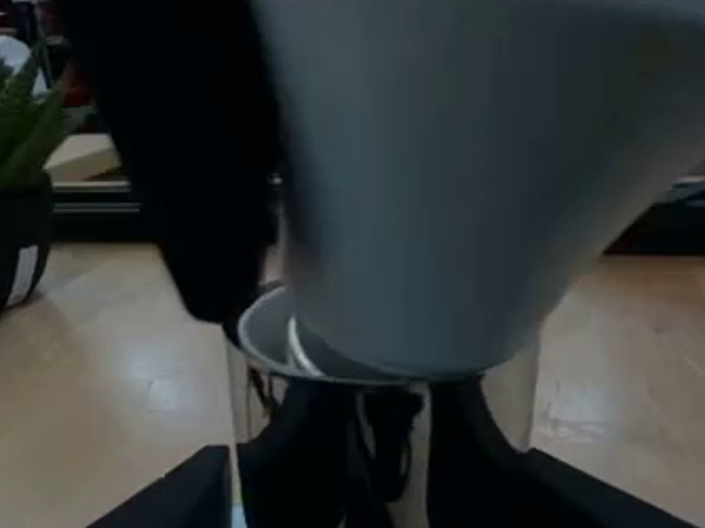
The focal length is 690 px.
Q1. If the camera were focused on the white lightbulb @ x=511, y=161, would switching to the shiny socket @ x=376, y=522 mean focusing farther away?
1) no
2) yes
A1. 2)

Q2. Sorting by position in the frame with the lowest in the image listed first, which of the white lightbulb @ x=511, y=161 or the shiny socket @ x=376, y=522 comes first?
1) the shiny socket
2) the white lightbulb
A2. 1)

